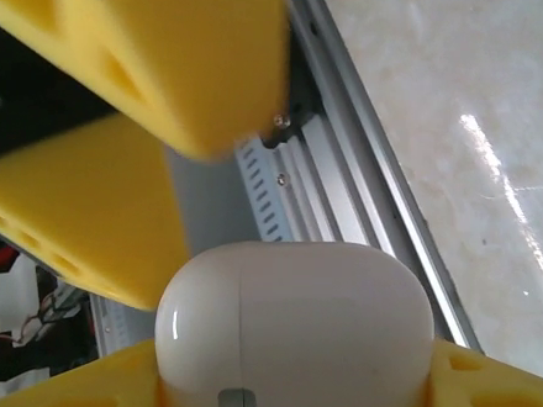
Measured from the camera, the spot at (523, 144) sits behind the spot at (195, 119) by 196 millimetres.
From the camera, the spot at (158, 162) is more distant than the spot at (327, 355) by 70 millimetres.
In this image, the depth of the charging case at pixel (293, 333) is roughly 69 millimetres.
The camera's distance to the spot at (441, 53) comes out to 291 millimetres.
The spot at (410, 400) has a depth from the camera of 73 millimetres.
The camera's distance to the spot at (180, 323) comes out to 71 millimetres.
